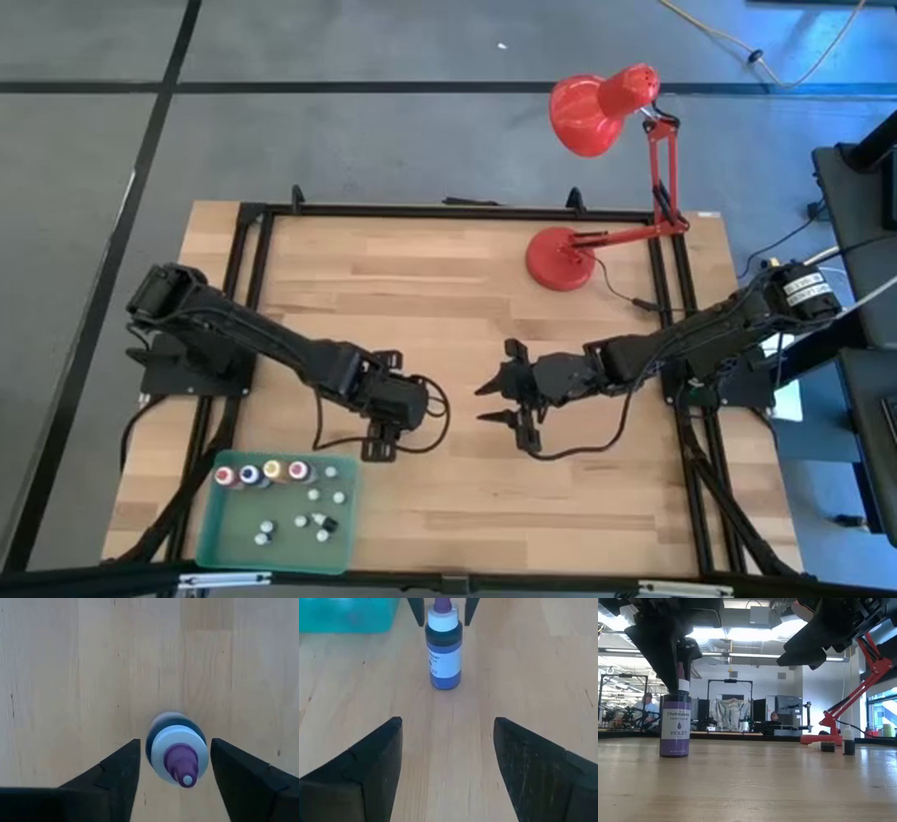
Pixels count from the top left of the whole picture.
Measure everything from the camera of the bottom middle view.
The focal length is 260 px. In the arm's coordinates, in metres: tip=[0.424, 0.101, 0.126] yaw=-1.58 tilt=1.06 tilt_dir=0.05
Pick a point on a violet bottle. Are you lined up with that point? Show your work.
Violet bottle: pixel (443, 646)
Going straight down, the gripper lands at: (455, 815)
Error right in the picture ≈ -0.001 m
Error up in the picture ≈ 0.127 m
Picture right, in the arm's axes = (cos(yaw), sin(yaw)) = (cos(-1.58), sin(-1.58)) = (-0.009, -1.000)
Picture up, in the arm's axes = (-sin(yaw), cos(yaw)) = (1.000, -0.009)
Move = error right × picture right + error up × picture up = -0.001 × (-0.009, -1.000) + 0.127 × (1.000, -0.009) = (0.127, 0.000) m
Target = tip + move = (0.424, 0.101) + (0.127, 0.000) = (0.551, 0.101) m
Distance to move = √(0.127² + 0.000²) = 0.127 m
Lined up (within 0.02 m)? 0.127 ≥ 0.02, so no
